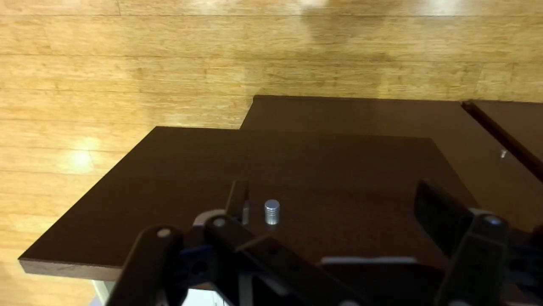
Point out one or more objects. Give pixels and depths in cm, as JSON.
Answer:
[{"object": "small silvery knob", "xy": [272, 211], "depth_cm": 23.9}]

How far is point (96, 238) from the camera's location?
23.7cm

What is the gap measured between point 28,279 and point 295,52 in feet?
7.023

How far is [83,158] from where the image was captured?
1396mm

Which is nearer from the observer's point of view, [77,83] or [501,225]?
[501,225]

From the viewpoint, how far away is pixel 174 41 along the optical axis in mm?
1083

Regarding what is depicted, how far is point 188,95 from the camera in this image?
3.873 feet

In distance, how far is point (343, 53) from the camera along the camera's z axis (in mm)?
1039

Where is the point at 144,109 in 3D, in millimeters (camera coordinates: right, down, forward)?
(-510, -179, 1233)

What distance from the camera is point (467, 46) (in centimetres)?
98.4

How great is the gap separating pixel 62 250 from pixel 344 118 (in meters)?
0.837

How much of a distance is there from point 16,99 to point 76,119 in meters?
0.256

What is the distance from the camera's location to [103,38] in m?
1.108

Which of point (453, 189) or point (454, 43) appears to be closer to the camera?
point (453, 189)

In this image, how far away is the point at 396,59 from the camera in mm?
1029

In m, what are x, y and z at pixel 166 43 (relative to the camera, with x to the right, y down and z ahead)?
(-0.375, -0.390, 1.089)

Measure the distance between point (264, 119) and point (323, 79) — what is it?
0.960 feet
